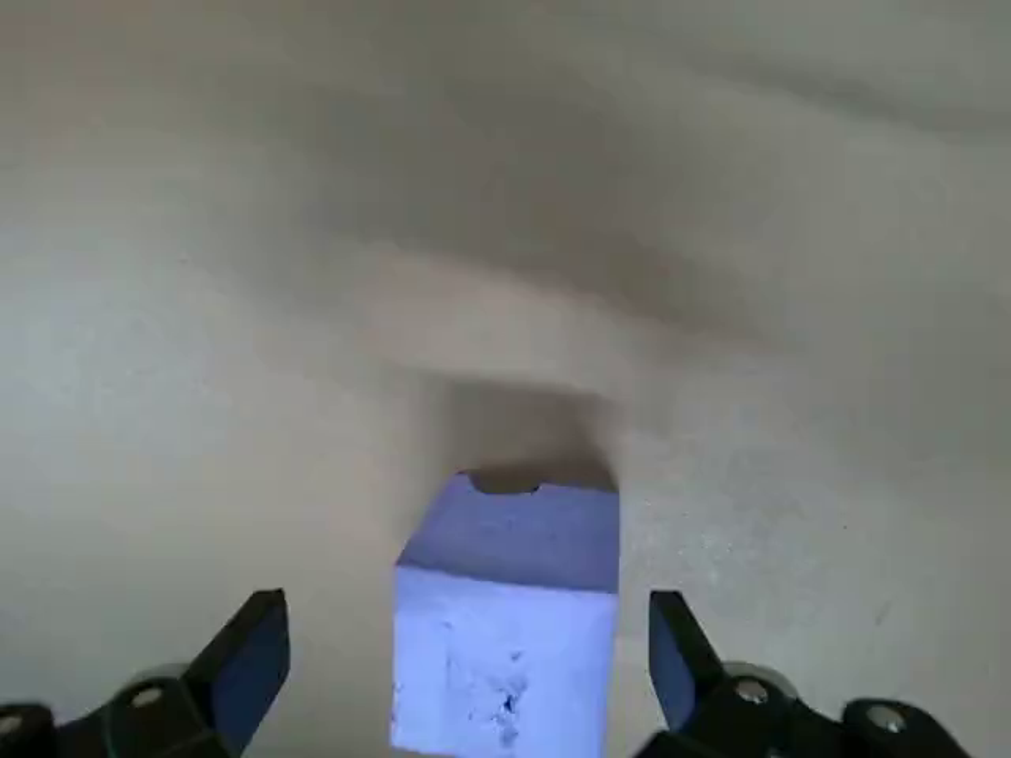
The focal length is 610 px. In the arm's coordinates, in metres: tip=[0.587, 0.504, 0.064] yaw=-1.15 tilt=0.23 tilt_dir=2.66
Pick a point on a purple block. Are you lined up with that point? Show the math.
Purple block: pixel (507, 646)
Spot straight below the gripper: (474, 595)
Error right in the image ≈ 0.011 m
Error up in the image ≈ -0.005 m
Image right, in the arm's axes = (cos(yaw), sin(yaw)) = (cos(-1.15), sin(-1.15)) = (0.408, -0.913)
Image up, in the arm's axes = (-sin(yaw), cos(yaw)) = (0.913, 0.408)
Move = error right * image right + error up * image up = 0.011 * (0.408, -0.913) + (-0.005) * (0.913, 0.408) = (0.000, -0.012) m
Goal = tip + move = (0.587, 0.504) + (0.000, -0.012) = (0.587, 0.492) m
Distance to move = sqrt(0.000^2 + (-0.012)^2) = 0.012 m
Lined up (within 0.02 m)? 0.012 < 0.02, so yes
